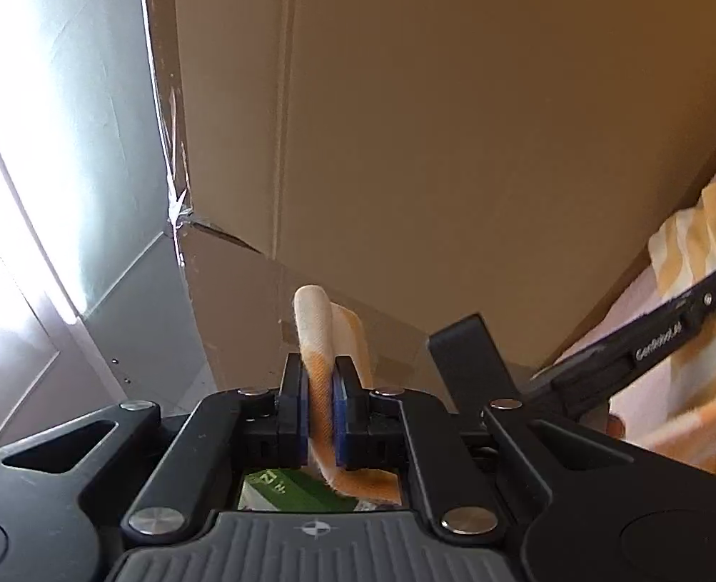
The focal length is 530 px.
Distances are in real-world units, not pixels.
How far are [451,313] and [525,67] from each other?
34.7 cm

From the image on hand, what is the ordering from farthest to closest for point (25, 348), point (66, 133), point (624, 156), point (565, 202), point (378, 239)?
point (25, 348)
point (66, 133)
point (378, 239)
point (565, 202)
point (624, 156)

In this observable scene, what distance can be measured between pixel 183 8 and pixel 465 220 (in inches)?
13.83

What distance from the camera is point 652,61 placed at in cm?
32.4

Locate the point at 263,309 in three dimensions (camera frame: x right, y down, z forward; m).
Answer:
(-0.148, 0.030, 0.836)

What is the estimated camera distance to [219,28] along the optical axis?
17.65 inches

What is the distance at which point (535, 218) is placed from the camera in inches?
19.16

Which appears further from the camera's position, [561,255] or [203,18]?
[561,255]

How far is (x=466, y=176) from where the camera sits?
18.81 inches

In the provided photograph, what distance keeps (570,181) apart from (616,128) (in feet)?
0.229

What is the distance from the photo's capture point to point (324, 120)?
0.489 meters

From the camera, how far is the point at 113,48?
4.143 ft

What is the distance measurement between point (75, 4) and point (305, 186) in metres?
0.992

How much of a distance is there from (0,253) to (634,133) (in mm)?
1415

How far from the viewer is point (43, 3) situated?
0.957m

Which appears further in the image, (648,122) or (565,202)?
(565,202)

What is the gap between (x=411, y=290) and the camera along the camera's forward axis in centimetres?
64.6

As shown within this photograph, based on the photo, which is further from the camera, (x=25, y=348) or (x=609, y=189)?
(x=25, y=348)

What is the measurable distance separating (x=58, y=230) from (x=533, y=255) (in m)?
1.397

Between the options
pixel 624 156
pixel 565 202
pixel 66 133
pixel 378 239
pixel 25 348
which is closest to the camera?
pixel 624 156

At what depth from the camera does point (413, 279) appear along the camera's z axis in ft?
2.058

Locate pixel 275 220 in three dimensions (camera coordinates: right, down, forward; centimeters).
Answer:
(-10.0, -8.6, 64.3)

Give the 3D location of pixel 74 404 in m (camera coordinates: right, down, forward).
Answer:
(-1.113, 0.477, 1.876)
